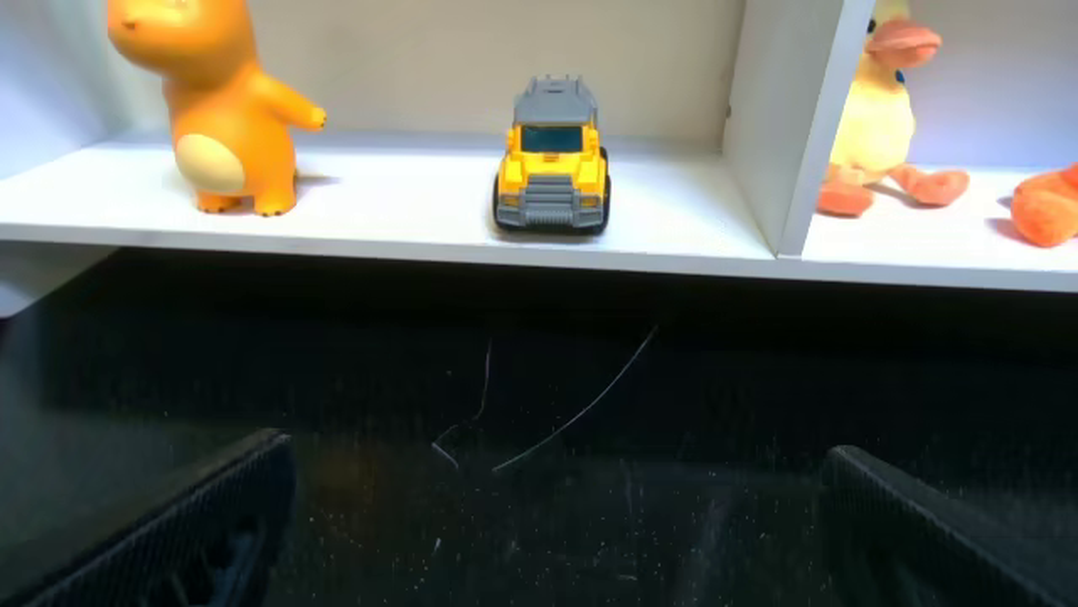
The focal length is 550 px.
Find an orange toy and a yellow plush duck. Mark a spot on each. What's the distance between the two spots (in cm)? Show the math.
Orange toy: pixel (1046, 196), depth ≈ 27.7 cm
Yellow plush duck: pixel (878, 125), depth ≈ 31.7 cm
Gap in the image plane ≈ 7.8 cm
Depth gap = 31.7 − 27.7 = 4.0 cm
Total distance = √(gap in the image plane² + depth gap²) = √(7.8² + 4.0²) = 8.8 cm
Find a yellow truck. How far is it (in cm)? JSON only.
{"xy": [551, 184], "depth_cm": 27.5}
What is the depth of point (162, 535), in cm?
6.7
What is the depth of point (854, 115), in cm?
31.8
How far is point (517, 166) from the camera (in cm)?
28.1
